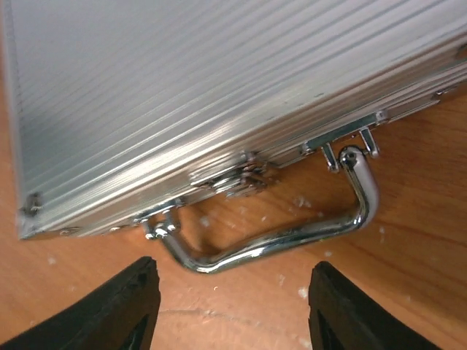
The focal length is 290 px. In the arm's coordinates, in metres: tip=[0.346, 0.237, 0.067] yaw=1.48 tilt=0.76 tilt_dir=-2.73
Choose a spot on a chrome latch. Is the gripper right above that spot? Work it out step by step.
Chrome latch: pixel (245, 179)
Spot straight below the gripper: (276, 256)
Offset right in the picture ≈ -0.002 m
Offset up in the picture ≈ 0.033 m
Picture right, in the arm's axes = (cos(yaw), sin(yaw)) = (cos(1.48), sin(1.48)) = (0.091, 0.996)
Picture up, in the arm's axes = (-sin(yaw), cos(yaw)) = (-0.996, 0.091)
Move = offset right × picture right + offset up × picture up = -0.002 × (0.091, 0.996) + 0.033 × (-0.996, 0.091) = (-0.033, 0.001) m
Goal = tip + move = (0.346, 0.237) + (-0.033, 0.001) = (0.313, 0.238) m
Distance to move = √((-0.033)² + 0.001²) = 0.033 m
Lined up (within 0.02 m)? 0.033 ≥ 0.02, so no
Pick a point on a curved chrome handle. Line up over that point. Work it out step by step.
Curved chrome handle: pixel (352, 160)
Spot straight below the gripper: (276, 256)
Offset right in the picture ≈ 0.037 m
Offset up in the picture ≈ 0.038 m
Picture right, in the arm's axes = (cos(yaw), sin(yaw)) = (cos(1.48), sin(1.48)) = (0.091, 0.996)
Picture up, in the arm's axes = (-sin(yaw), cos(yaw)) = (-0.996, 0.091)
Move = offset right × picture right + offset up × picture up = 0.037 × (0.091, 0.996) + 0.038 × (-0.996, 0.091) = (-0.034, 0.040) m
Goal = tip + move = (0.346, 0.237) + (-0.034, 0.040) = (0.312, 0.277) m
Distance to move = √((-0.034)² + 0.040²) = 0.052 m
Lined up to begin with (within 0.02 m)? 0.052 ≥ 0.02, so no
